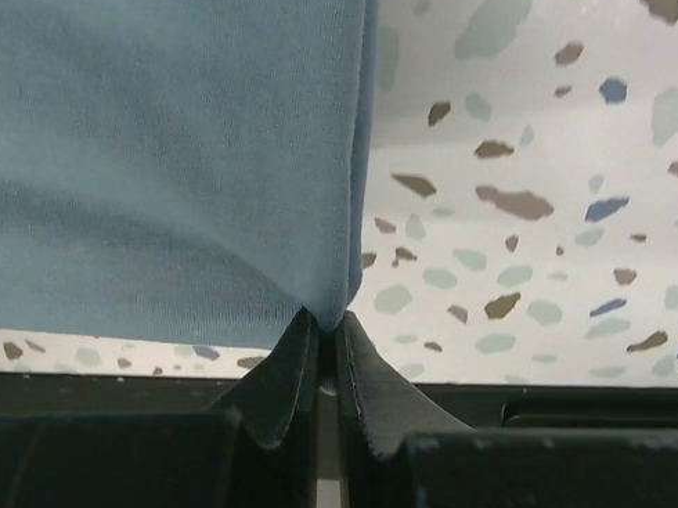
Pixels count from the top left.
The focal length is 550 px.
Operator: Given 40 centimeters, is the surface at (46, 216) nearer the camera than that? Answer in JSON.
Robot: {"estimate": true}
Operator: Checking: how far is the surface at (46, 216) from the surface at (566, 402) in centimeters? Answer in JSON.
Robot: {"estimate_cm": 26.5}
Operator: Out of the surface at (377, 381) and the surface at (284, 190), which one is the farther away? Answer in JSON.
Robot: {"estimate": "surface at (284, 190)"}
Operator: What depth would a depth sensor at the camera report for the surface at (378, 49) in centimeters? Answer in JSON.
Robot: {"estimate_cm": 17.5}
